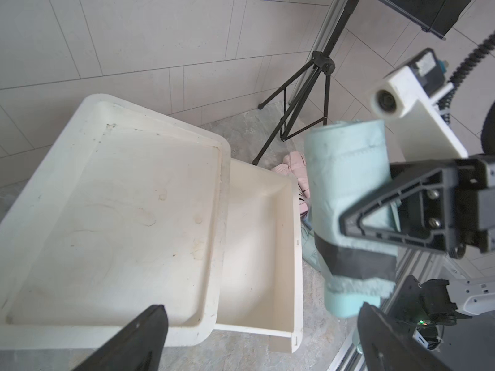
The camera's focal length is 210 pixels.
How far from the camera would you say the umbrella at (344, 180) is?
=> 16.8 centimeters
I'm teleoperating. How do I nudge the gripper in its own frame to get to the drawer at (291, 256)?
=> 4.4 centimeters to the right, 13.7 centimeters down, 18.4 centimeters forward
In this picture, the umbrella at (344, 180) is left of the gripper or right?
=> Right
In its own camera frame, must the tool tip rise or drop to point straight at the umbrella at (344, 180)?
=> Up
